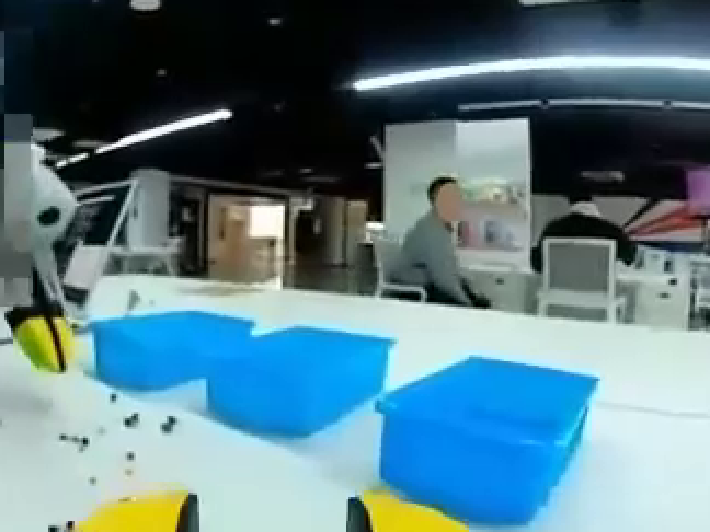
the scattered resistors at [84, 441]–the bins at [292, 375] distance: 17 centimetres
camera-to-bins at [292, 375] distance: 34 centimetres
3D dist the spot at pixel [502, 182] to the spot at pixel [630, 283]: 172 centimetres
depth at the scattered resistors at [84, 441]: 28 centimetres
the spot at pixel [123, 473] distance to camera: 25 centimetres
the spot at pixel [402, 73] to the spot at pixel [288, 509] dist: 404 centimetres
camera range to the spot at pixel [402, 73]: 381 centimetres
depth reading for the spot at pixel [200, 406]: 39 centimetres
